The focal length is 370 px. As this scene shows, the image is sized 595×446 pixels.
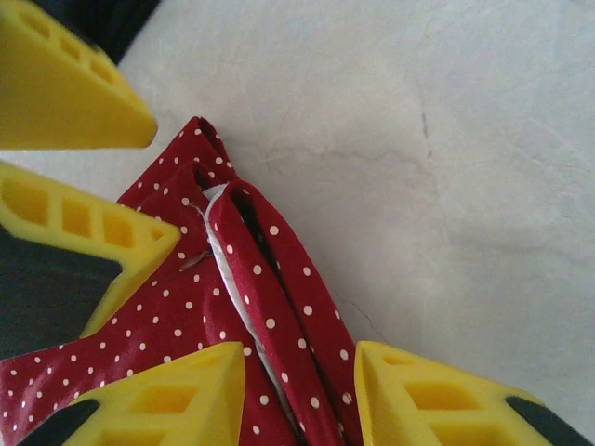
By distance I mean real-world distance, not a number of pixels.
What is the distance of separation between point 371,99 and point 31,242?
0.124m

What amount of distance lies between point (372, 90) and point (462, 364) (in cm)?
10.8

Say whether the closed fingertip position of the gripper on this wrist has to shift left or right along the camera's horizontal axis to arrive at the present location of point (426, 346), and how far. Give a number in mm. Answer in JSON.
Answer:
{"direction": "right", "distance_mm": 46}

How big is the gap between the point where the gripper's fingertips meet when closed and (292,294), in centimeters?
2.9

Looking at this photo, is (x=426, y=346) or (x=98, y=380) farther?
(x=98, y=380)

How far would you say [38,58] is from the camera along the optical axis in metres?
0.116

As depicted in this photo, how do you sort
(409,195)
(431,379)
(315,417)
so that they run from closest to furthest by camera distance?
1. (431,379)
2. (315,417)
3. (409,195)

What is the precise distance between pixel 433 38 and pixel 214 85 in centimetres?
10.4

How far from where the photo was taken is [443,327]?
12.8 cm

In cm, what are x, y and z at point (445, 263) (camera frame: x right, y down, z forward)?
(5.4, 1.4, 13.0)

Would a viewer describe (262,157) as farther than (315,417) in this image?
Yes

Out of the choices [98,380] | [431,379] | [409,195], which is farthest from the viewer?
[98,380]

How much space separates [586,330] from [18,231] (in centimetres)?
15.3

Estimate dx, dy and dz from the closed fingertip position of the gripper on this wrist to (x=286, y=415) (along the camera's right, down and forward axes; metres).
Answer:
(-0.004, 0.030, 0.030)

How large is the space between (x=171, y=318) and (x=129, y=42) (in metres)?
0.166

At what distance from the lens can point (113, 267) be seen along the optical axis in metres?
0.090

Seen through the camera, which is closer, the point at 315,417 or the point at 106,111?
the point at 315,417

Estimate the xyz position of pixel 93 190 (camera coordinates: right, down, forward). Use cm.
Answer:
(-12.2, -2.0, 22.2)

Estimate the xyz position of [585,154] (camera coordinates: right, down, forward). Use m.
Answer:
(0.092, -0.022, 0.114)

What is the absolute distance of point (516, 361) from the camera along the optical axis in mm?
118

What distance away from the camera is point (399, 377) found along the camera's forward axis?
2.78 inches

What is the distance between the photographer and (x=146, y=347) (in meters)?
0.153

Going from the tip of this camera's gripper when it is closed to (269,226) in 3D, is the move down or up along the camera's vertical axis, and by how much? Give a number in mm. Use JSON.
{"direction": "up", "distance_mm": 34}

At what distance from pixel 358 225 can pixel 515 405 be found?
0.091 meters

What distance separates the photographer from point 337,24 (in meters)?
0.155

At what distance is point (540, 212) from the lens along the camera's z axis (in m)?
0.118

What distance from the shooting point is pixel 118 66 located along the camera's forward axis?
8.64 inches
